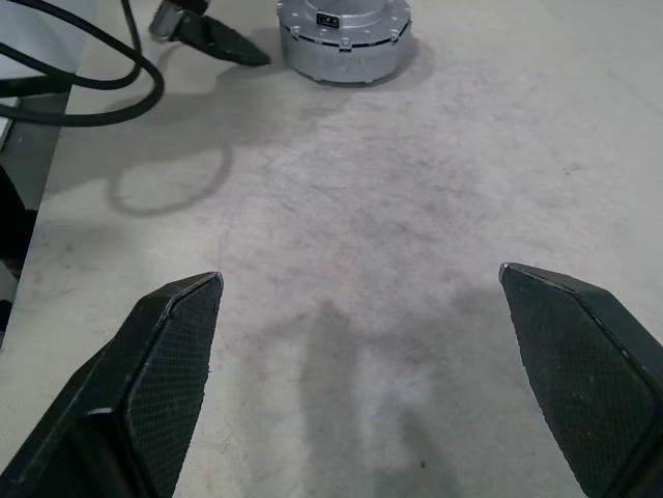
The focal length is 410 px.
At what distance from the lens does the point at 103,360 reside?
0.206 ft

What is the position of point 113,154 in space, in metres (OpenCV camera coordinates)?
(-0.118, -0.054, 0.227)

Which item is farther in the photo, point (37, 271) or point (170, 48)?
point (170, 48)

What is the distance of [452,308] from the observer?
0.559 feet

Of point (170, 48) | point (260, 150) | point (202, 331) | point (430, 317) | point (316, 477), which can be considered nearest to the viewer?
point (202, 331)

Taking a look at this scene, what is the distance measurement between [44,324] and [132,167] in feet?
0.31

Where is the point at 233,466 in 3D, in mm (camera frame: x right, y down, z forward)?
(-31, 72, 136)

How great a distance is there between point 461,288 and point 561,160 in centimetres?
10.9

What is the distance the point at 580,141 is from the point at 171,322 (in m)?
0.25

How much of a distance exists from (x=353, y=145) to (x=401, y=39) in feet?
0.31

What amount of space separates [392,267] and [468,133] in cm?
10.8

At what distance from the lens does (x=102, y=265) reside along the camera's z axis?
0.18 m

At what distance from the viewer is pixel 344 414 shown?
0.479 ft

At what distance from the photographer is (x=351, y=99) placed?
258mm

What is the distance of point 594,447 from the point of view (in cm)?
6.7

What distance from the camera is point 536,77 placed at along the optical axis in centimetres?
27.4

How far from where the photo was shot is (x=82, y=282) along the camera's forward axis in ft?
0.59

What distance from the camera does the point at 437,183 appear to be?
21.4 centimetres

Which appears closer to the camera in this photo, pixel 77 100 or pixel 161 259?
pixel 161 259

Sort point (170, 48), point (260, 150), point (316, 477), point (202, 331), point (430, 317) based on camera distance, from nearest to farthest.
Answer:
point (202, 331), point (316, 477), point (430, 317), point (260, 150), point (170, 48)

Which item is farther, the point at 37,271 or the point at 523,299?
the point at 37,271

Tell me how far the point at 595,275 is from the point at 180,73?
10.60 inches

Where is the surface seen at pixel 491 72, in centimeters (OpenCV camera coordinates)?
(11.3, -12.2, 27.7)
